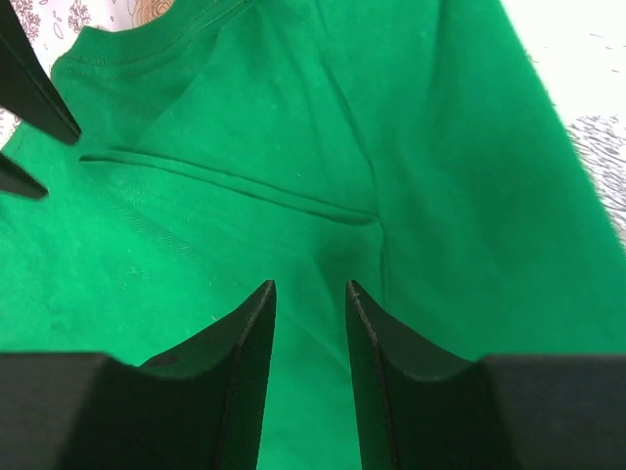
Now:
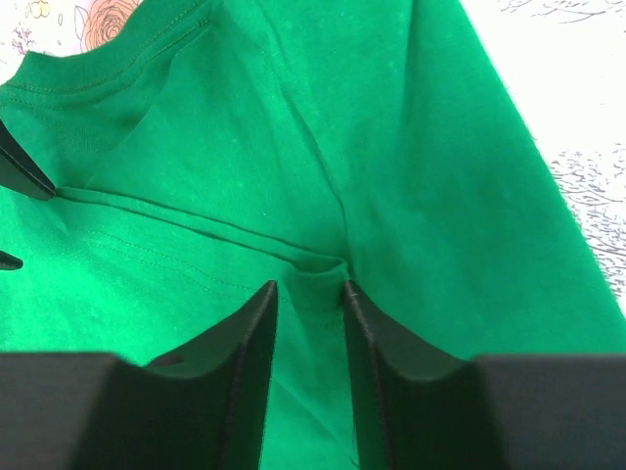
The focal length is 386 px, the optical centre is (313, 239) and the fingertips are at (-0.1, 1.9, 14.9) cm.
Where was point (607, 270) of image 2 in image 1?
[618, 227]
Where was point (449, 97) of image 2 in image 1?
[476, 65]
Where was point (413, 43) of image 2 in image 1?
[444, 14]
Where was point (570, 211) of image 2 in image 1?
[586, 173]
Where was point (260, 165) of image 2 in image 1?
[297, 129]
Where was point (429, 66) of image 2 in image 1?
[459, 36]
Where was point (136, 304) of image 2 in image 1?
[174, 260]
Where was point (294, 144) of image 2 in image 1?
[330, 109]
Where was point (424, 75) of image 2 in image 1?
[454, 45]
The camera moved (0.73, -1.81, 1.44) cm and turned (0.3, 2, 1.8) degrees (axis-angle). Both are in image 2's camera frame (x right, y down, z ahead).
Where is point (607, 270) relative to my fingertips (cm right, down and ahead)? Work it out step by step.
Match in image 1: (618, 227)
Lens distortion: small
Corrected for the turn = (618, 227) rotated by (-0.3, -2, -1.8) degrees = (596, 220)
Parallax in y = 220 - 270 = -50 px
Pixels from centre = 220 - 239 = -19 px
Depth = (focal length * move down - pixels from centre * move ahead) / parallax = (386 * (-1.81) - (-19) * 1.44) / (-50) = (-698.66 - (-27.36)) / (-50) = -671.3 / (-50) = 13.4 cm
Right of the camera ~ 10.4 cm
Down from the camera ~ 1.1 cm
From the fingertips = (right, down, depth) - fingertips = (10.4, 1.1, 13.4) - (-0.1, 1.9, 14.9) = (10.5, -0.8, -1.5) cm
Between the fingers? no
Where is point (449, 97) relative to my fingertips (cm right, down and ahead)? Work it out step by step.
Match in image 1: (476, 65)
Lens distortion: small
Corrected for the turn = (476, 65) rotated by (-0.3, -2, -1.8) degrees = (455, 65)
Parallax in y = 65 - 97 = -32 px
Pixels from centre = 65 - 239 = -174 px
Depth = (focal length * move down - pixels from centre * move ahead) / parallax = (386 * (-1.81) - (-174) * 1.44) / (-32) = (-698.66 - (-250.56)) / (-32) = -448.1 / (-32) = 14.0 cm
Right of the camera = (x - centre x) * depth / focal length = (449 - 313) * 14.0 / 386 = 4.9 cm
Down from the camera = (y - centre y) * depth / focal length = (97 - 239) * 14.0 / 386 = -5.2 cm
From the fingertips = (right, down, depth) - fingertips = (4.9, -5.2, 14.0) - (-0.1, 1.9, 14.9) = (5.0, -7.1, -0.9) cm
Between the fingers? no
